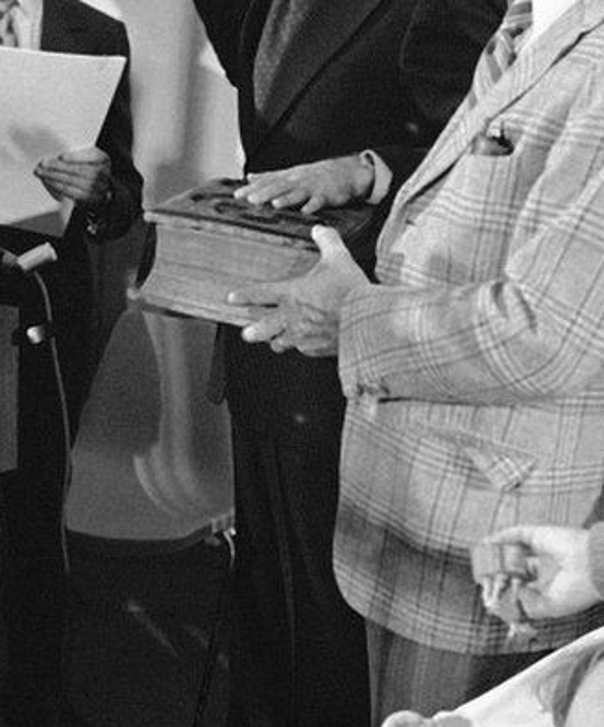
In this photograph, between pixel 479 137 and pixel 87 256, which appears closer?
pixel 479 137

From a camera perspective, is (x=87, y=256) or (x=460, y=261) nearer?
(x=460, y=261)

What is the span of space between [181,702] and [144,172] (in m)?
1.01

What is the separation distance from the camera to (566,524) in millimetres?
1643

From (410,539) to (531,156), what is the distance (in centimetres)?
44

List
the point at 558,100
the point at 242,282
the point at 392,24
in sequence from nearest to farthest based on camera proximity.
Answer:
the point at 558,100 < the point at 242,282 < the point at 392,24

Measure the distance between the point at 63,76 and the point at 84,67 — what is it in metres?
0.04

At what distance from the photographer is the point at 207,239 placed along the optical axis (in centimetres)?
195

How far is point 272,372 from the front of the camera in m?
2.23

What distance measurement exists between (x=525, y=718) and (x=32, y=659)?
128cm

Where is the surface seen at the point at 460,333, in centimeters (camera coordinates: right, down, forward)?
(16, -3, 155)

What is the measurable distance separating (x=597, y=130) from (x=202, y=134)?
1272mm

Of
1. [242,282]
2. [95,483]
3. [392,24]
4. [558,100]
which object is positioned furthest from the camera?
[95,483]

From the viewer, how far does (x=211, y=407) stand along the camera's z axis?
287 cm

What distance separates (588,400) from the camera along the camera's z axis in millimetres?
1648

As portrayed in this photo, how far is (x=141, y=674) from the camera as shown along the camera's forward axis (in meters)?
3.03

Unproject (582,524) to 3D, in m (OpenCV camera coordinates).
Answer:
(0.30, 0.17, 1.66)

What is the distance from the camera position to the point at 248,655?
2.44 m

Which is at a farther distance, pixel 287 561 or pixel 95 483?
pixel 95 483

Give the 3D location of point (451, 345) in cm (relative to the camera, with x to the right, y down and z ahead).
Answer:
(15, -2, 156)

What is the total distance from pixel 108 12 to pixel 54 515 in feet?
2.64

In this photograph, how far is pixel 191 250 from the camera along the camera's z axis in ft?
6.50

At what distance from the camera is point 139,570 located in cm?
327
